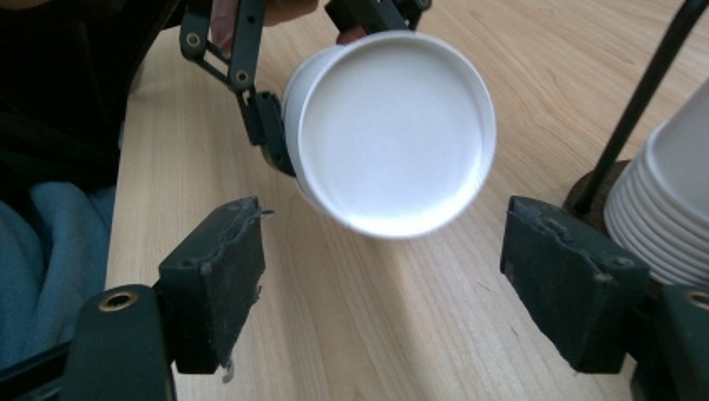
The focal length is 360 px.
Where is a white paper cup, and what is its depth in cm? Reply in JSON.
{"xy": [390, 112], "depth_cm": 12.7}
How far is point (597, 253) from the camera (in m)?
0.070
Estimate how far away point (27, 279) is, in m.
0.204
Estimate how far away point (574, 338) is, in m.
0.072
